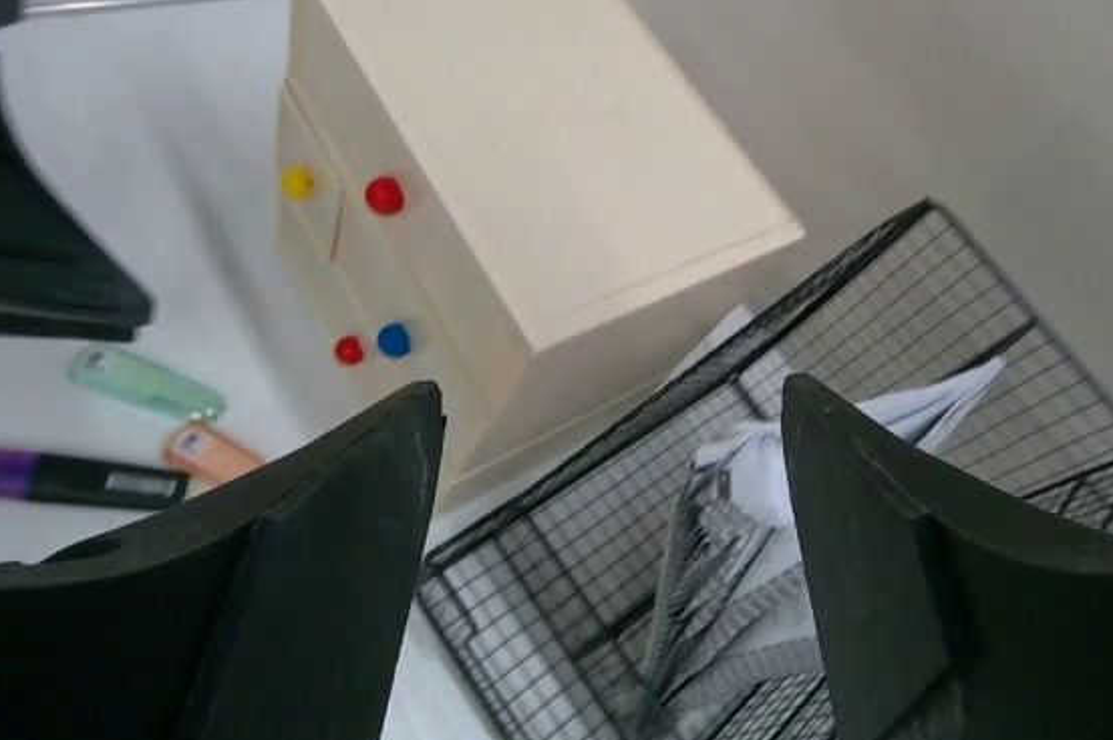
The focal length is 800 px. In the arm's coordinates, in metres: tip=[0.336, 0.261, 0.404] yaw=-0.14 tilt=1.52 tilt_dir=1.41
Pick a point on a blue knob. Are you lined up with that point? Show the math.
Blue knob: pixel (391, 338)
Where the gripper would land if it went straight down: (347, 715)
Offset right in the picture ≈ -0.025 m, ignoring height (the point only appears right of the landing spot because of the viewpoint)
Offset up in the picture ≈ 0.158 m
Picture right, in the arm's axes = (cos(yaw), sin(yaw)) = (cos(-0.14), sin(-0.14)) = (0.990, -0.140)
Picture up, in the arm's axes = (-sin(yaw), cos(yaw)) = (0.140, 0.990)
Move = offset right × picture right + offset up × picture up = -0.025 × (0.990, -0.140) + 0.158 × (0.140, 0.990) = (-0.003, 0.160) m
Goal = tip + move = (0.336, 0.261) + (-0.003, 0.160) = (0.333, 0.421) m
Distance to move = √((-0.003)² + 0.160²) = 0.160 m
Lined up (within 0.02 m)? 0.160 ≥ 0.02, so no
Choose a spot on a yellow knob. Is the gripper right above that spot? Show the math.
Yellow knob: pixel (298, 181)
Where the gripper would land if it went straight down: (347, 715)
Offset right in the picture ≈ -0.093 m
Offset up in the picture ≈ 0.244 m
Picture right, in the arm's axes = (cos(yaw), sin(yaw)) = (cos(-0.14), sin(-0.14)) = (0.990, -0.140)
Picture up, in the arm's axes = (-sin(yaw), cos(yaw)) = (0.140, 0.990)
Move = offset right × picture right + offset up × picture up = -0.093 × (0.990, -0.140) + 0.244 × (0.140, 0.990) = (-0.058, 0.255) m
Goal = tip + move = (0.336, 0.261) + (-0.058, 0.255) = (0.278, 0.516) m
Distance to move = √((-0.058)² + 0.255²) = 0.262 m
Lined up (within 0.02 m)? 0.262 ≥ 0.02, so no
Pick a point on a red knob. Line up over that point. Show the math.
Red knob: pixel (383, 196)
Where the gripper would land if it went straight down: (347, 715)
Offset right in the picture ≈ -0.048 m, ignoring height (the point only appears right of the landing spot because of the viewpoint)
Offset up in the picture ≈ 0.181 m
Picture right, in the arm's axes = (cos(yaw), sin(yaw)) = (cos(-0.14), sin(-0.14)) = (0.990, -0.140)
Picture up, in the arm's axes = (-sin(yaw), cos(yaw)) = (0.140, 0.990)
Move = offset right × picture right + offset up × picture up = -0.048 × (0.990, -0.140) + 0.181 × (0.140, 0.990) = (-0.022, 0.186) m
Goal = tip + move = (0.336, 0.261) + (-0.022, 0.186) = (0.314, 0.447) m
Distance to move = √((-0.022)² + 0.186²) = 0.187 m
Lined up to begin with (within 0.02 m)? 0.187 ≥ 0.02, so no
